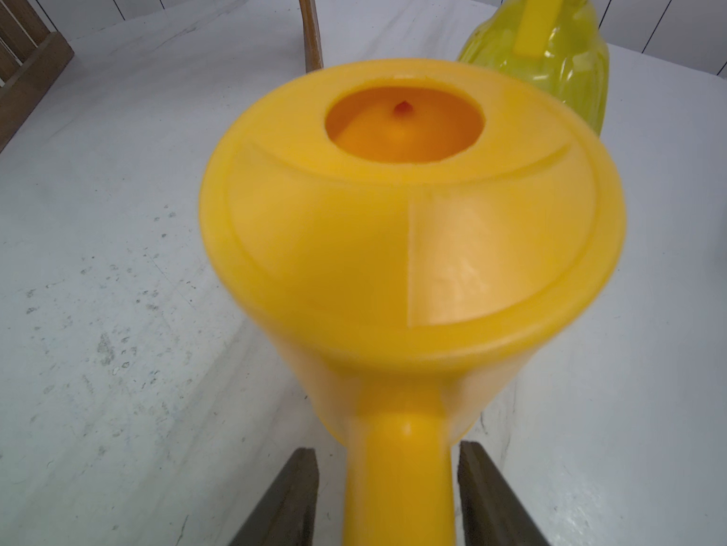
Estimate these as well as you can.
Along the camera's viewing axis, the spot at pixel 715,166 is 222 mm out.
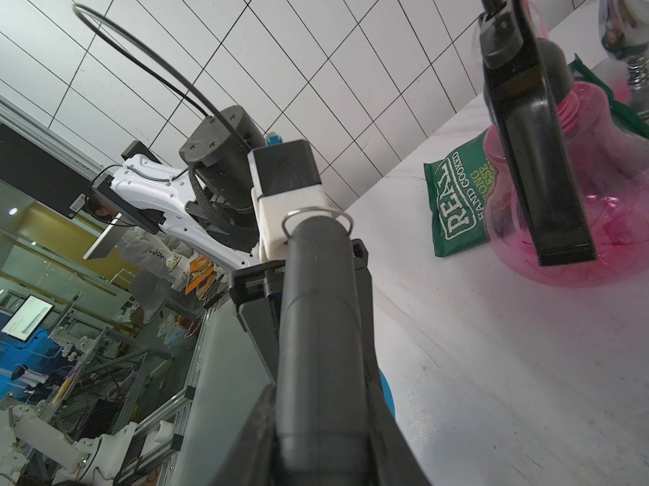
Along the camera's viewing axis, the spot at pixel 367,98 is 638 mm out.
